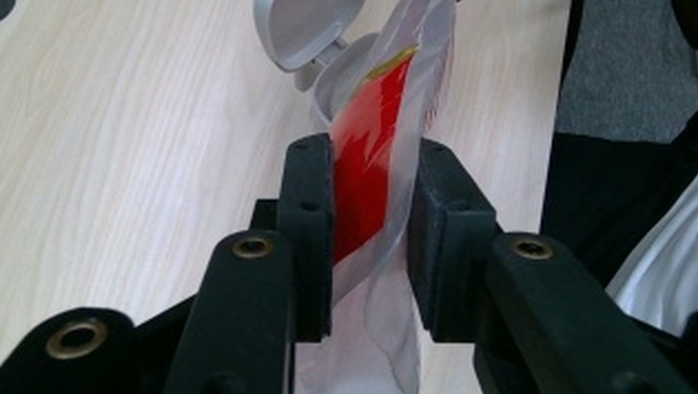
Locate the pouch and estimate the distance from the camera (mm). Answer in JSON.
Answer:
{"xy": [368, 178], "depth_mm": 99}

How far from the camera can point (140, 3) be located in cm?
42.2

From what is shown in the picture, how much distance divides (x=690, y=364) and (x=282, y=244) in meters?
0.059

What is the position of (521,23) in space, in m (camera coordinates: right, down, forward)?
(0.150, -0.151, 0.415)

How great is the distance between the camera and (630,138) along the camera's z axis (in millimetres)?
1024

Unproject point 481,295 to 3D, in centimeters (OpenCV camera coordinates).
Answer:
(2.3, 1.7, 8.5)

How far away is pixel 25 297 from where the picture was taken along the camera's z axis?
358mm

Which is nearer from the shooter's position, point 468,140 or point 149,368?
point 149,368

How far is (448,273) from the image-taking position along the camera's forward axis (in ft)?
0.283

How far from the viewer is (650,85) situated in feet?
3.480

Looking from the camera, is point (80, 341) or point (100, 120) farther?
point (100, 120)

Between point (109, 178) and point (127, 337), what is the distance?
1.187 feet

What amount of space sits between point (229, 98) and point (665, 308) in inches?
14.85

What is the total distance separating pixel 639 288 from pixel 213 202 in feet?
1.130

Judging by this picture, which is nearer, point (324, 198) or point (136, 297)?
point (324, 198)

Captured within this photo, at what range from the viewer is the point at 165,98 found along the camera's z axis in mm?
399

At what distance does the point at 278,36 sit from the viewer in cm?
24.8

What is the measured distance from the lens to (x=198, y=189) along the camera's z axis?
38.0 centimetres
